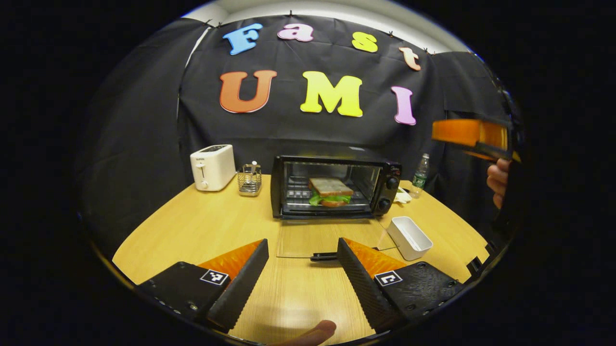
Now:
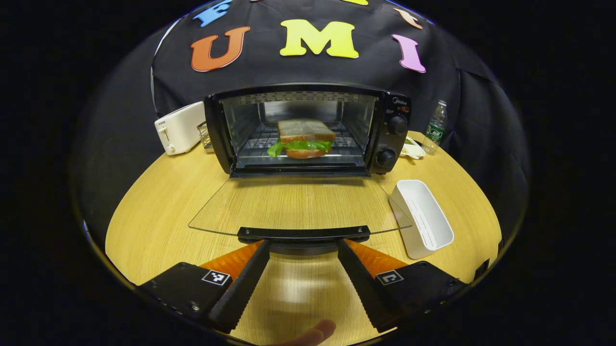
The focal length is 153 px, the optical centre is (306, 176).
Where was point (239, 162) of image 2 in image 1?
[286, 207]
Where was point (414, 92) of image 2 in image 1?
[404, 146]
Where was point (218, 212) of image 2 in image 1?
[273, 245]
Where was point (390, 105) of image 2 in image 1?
[389, 171]
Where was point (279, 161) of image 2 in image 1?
[315, 208]
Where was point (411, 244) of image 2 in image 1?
[405, 252]
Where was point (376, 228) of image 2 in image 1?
[381, 247]
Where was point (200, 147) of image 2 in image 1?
[233, 188]
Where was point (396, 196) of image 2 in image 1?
[392, 228]
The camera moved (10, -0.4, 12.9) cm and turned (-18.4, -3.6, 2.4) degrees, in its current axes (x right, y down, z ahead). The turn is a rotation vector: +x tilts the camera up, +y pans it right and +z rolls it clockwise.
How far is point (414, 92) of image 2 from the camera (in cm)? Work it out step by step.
Match in image 1: (404, 146)
Lens distortion: too large to triangulate
Estimated depth ≈ 50.4 cm
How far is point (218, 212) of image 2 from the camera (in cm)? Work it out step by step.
Match in image 1: (273, 245)
Lens distortion: too large to triangulate
Estimated depth ≈ 22.7 cm
